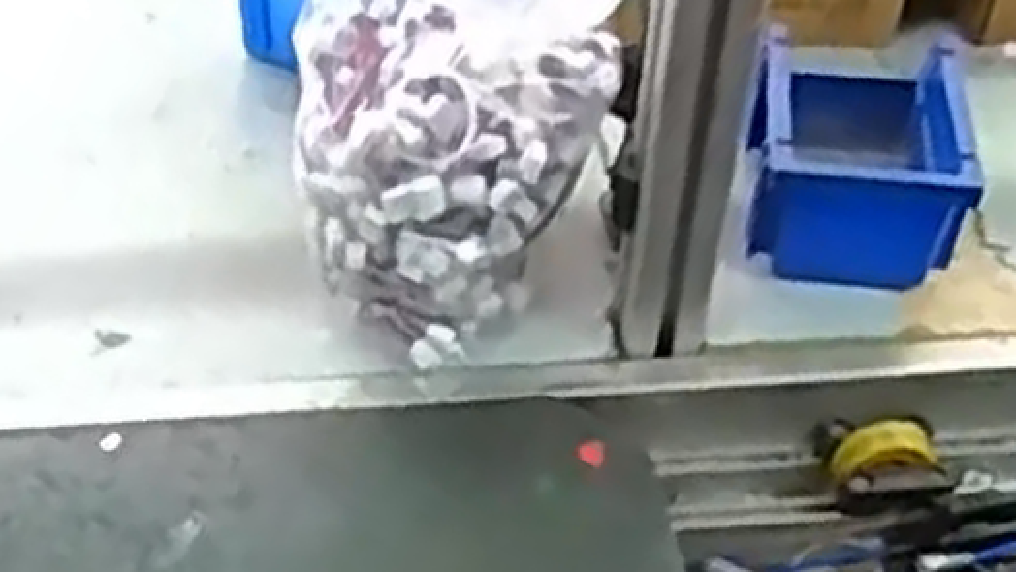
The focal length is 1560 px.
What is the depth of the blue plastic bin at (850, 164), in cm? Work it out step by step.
Edges: (779, 40), (779, 280)
Physical size ≈ 12.6 cm
Size in pixels = 280 - 40 = 240 px
Distance from the camera = focal length · physical size / size in pixels = 1560 · 12.6 / 240 = 81.9 cm
